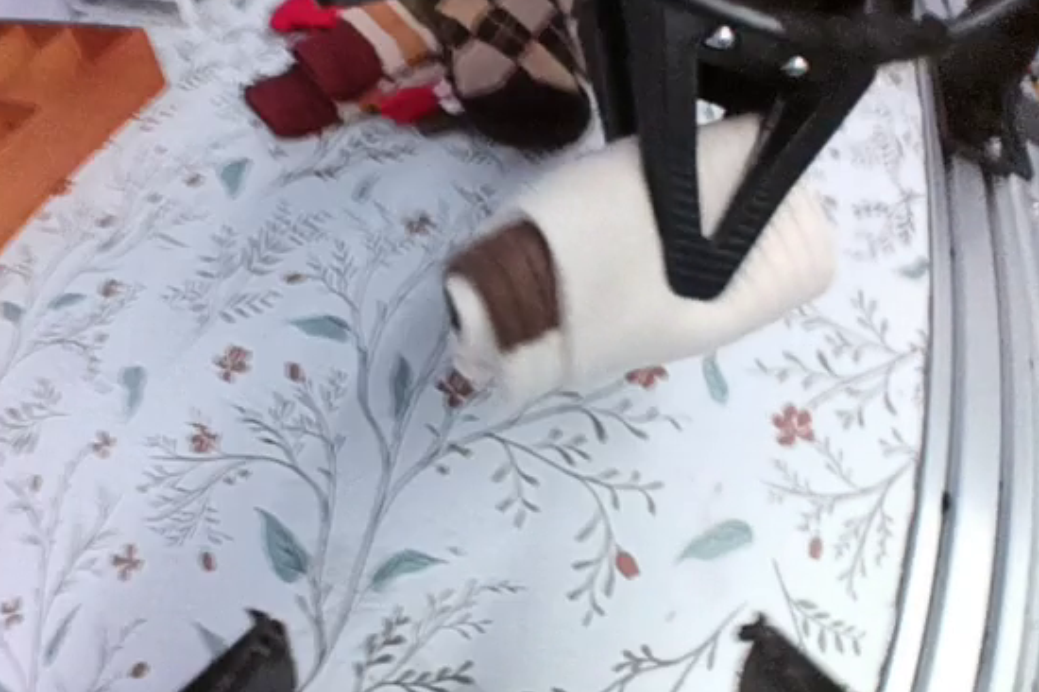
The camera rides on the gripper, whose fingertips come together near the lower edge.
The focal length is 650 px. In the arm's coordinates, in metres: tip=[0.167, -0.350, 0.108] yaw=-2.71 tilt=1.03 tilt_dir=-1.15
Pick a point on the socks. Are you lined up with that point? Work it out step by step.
Socks: pixel (613, 271)
Where the gripper would land, going straight down: (510, 690)
Error right in the image ≈ 0.022 m
Error up in the image ≈ 0.082 m
Image right, in the arm's axes = (cos(yaw), sin(yaw)) = (cos(-2.71), sin(-2.71)) = (-0.908, -0.418)
Image up, in the arm's axes = (-sin(yaw), cos(yaw)) = (0.418, -0.908)
Move = error right · image right + error up · image up = 0.022 · (-0.908, -0.418) + 0.082 · (0.418, -0.908) = (0.014, -0.084) m
Target = tip + move = (0.167, -0.350) + (0.014, -0.084) = (0.181, -0.434) m
Length of the move = √(0.014² + (-0.084)²) = 0.085 m
Lined up (within 0.02 m)? 0.085 ≥ 0.02, so no
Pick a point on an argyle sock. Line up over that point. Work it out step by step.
Argyle sock: pixel (518, 51)
Where the gripper would land, going straight down: (510, 690)
Error right in the image ≈ 0.003 m
Error up in the image ≈ 0.286 m
Image right, in the arm's axes = (cos(yaw), sin(yaw)) = (cos(-2.71), sin(-2.71)) = (-0.908, -0.418)
Image up, in the arm's axes = (-sin(yaw), cos(yaw)) = (0.418, -0.908)
Move = error right · image right + error up · image up = 0.003 · (-0.908, -0.418) + 0.286 · (0.418, -0.908) = (0.117, -0.261) m
Target = tip + move = (0.167, -0.350) + (0.117, -0.261) = (0.284, -0.611) m
Length of the move = √(0.117² + (-0.261)²) = 0.286 m
Lined up before the move (within 0.02 m)? 0.286 ≥ 0.02, so no
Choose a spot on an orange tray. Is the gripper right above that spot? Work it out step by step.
Orange tray: pixel (8, 140)
Where the gripper would land, going straight down: (510, 690)
Error right in the image ≈ -0.285 m
Error up in the image ≈ 0.237 m
Image right, in the arm's axes = (cos(yaw), sin(yaw)) = (cos(-2.71), sin(-2.71)) = (-0.908, -0.418)
Image up, in the arm's axes = (-sin(yaw), cos(yaw)) = (0.418, -0.908)
Move = error right · image right + error up · image up = -0.285 · (-0.908, -0.418) + 0.237 · (0.418, -0.908) = (0.358, -0.096) m
Target = tip + move = (0.167, -0.350) + (0.358, -0.096) = (0.525, -0.446) m
Length of the move = √(0.358² + (-0.096)²) = 0.371 m
Lined up (within 0.02 m)? 0.371 ≥ 0.02, so no
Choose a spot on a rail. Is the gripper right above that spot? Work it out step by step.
Rail: pixel (1009, 462)
Where the gripper would land, going straight down: (510, 690)
Error right in the image ≈ 0.217 m
Error up in the image ≈ 0.067 m
Image right, in the arm's axes = (cos(yaw), sin(yaw)) = (cos(-2.71), sin(-2.71)) = (-0.908, -0.418)
Image up, in the arm's axes = (-sin(yaw), cos(yaw)) = (0.418, -0.908)
Move = error right · image right + error up · image up = 0.217 · (-0.908, -0.418) + 0.067 · (0.418, -0.908) = (-0.169, -0.152) m
Target = tip + move = (0.167, -0.350) + (-0.169, -0.152) = (-0.002, -0.502) m
Length of the move = √((-0.169)² + (-0.152)²) = 0.227 m
Lined up (within 0.02 m)? 0.227 ≥ 0.02, so no
